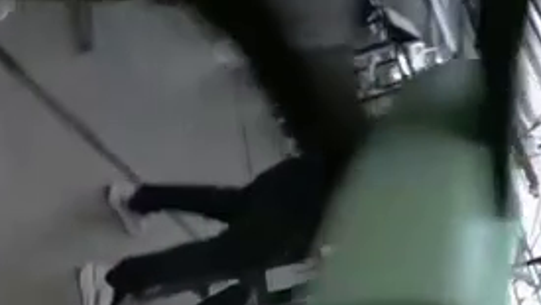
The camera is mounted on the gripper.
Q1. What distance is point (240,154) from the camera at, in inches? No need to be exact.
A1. Approximately 207 in.

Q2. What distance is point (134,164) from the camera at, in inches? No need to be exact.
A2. Approximately 125 in.

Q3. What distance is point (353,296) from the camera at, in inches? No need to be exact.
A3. Approximately 4 in.

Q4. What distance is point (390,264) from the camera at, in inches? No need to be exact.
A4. Approximately 4 in.

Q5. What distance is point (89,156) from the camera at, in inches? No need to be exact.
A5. Approximately 109 in.

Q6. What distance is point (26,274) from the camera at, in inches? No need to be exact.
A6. Approximately 82 in.

